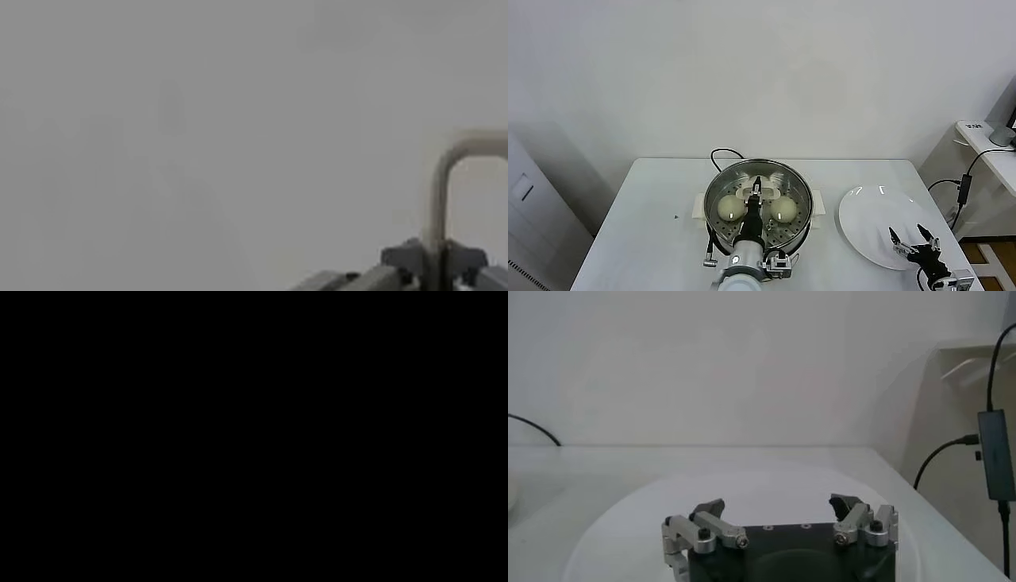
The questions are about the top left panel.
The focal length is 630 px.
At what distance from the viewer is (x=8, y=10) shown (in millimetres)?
553

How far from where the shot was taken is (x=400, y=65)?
506mm

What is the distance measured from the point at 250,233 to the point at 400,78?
0.178m

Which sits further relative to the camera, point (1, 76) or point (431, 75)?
point (1, 76)

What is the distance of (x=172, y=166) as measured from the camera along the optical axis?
544 millimetres

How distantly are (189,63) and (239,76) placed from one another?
42 millimetres

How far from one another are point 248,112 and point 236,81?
0.028m

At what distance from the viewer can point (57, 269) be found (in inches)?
22.37

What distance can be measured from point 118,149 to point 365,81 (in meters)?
0.210

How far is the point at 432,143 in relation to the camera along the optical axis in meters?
0.507

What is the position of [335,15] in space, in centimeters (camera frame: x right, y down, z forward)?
(6.8, -10.6, 51.0)

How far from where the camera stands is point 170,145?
543mm

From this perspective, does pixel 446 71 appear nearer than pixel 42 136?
Yes

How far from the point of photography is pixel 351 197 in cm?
52.1

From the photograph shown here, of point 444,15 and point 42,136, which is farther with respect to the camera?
point 42,136

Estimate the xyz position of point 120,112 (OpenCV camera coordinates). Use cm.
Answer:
(-10.4, -2.7, 54.7)

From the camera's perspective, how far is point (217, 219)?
21.34 inches

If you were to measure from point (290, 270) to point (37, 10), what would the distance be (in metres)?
0.295

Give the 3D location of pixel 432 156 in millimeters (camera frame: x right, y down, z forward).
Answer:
(149, 10, 507)

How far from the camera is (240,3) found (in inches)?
20.49

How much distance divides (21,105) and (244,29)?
19.1cm
